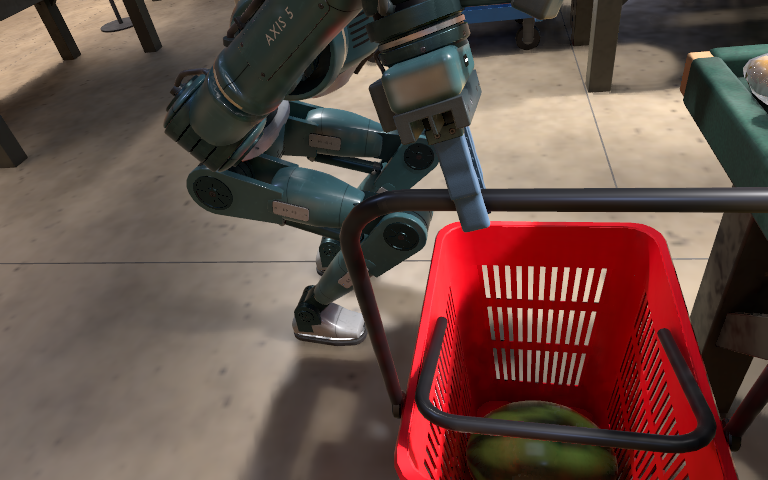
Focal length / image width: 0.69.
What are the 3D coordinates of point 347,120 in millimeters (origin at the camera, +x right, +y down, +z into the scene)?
(-88, -287, 1288)

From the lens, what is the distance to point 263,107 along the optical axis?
0.474 metres

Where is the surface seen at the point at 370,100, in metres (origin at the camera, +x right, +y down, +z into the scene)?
(-0.063, -0.648, 2.493)

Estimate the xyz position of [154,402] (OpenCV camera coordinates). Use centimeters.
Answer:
(-56.8, 40.2, 132.9)

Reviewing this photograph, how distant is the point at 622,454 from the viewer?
0.938 meters

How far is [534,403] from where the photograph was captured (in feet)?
3.192

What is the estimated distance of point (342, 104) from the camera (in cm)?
250.2

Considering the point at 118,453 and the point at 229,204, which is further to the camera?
the point at 118,453

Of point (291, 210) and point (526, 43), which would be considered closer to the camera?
point (291, 210)

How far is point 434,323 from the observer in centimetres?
83.0

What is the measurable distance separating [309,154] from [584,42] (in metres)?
1.895

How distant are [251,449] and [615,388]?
77.6cm

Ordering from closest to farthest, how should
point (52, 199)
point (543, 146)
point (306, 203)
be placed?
point (306, 203)
point (543, 146)
point (52, 199)

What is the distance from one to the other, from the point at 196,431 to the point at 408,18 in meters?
1.173

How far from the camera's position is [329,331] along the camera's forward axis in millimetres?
1360

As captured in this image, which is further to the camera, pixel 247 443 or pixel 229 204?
pixel 247 443

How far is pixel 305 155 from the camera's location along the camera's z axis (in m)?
1.324

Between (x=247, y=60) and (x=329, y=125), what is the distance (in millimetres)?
846

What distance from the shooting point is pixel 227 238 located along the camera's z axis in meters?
1.815

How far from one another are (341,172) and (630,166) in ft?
3.341

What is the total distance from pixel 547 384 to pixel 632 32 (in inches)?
87.55

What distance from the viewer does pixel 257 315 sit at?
4.961 feet

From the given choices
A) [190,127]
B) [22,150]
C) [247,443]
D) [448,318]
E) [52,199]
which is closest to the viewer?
[190,127]
